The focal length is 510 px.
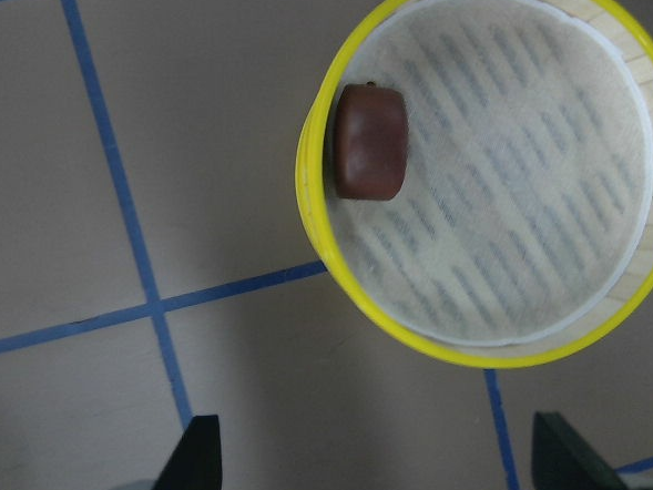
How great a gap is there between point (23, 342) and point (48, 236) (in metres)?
0.08

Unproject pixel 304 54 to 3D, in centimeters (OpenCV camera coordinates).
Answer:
(-1.6, -14.0, 37.6)

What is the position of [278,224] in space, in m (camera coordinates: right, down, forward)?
(-0.036, -0.015, 0.385)

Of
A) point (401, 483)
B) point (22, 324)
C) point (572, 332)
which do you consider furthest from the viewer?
point (401, 483)

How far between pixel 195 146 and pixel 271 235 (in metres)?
0.08

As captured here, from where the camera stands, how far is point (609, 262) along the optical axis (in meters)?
0.32

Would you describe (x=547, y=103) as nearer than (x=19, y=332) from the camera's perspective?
Yes

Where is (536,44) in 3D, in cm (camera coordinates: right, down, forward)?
(12.6, -12.0, 30.4)

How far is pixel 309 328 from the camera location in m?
0.39

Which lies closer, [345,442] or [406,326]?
[406,326]

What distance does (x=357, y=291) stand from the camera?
0.27 m

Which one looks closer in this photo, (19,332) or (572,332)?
(572,332)

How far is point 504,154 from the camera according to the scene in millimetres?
307

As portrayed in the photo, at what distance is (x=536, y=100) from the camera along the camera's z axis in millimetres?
305

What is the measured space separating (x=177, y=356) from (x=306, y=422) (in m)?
0.11

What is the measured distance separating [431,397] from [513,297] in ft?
0.44

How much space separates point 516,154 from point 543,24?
0.255 ft

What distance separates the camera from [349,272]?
273 mm

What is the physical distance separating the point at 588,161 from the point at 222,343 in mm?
281

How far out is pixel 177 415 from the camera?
0.39 m

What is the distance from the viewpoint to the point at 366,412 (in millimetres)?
405

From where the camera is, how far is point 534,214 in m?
0.31

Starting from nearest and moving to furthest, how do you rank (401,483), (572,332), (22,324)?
(572,332)
(22,324)
(401,483)
